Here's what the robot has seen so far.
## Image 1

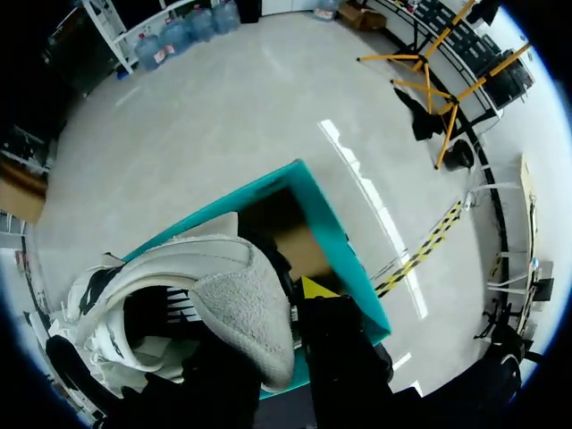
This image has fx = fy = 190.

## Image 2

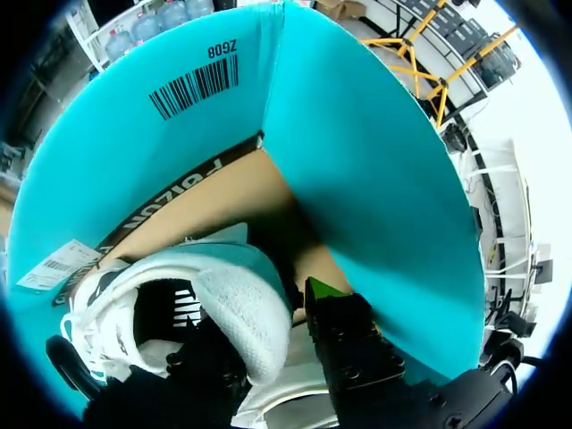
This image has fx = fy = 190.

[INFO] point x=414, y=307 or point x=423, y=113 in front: point x=423, y=113
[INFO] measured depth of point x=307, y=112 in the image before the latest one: 1.23 m
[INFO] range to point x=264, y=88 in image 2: 0.09 m
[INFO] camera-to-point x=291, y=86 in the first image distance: 1.25 m
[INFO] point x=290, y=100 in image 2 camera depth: 0.09 m
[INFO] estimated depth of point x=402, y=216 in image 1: 1.21 m
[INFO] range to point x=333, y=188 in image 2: 0.11 m
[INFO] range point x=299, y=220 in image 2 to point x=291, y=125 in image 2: 0.10 m
